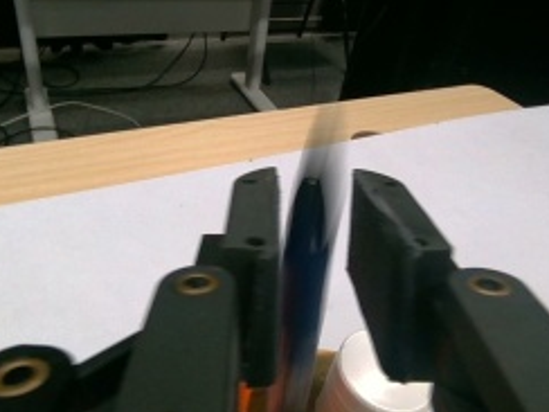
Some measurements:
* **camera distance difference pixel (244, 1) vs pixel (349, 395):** 1.6 meters
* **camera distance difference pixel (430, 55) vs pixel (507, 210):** 0.8 meters
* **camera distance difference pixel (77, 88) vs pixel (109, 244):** 1.4 meters
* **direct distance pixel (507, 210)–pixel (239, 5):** 1.5 meters
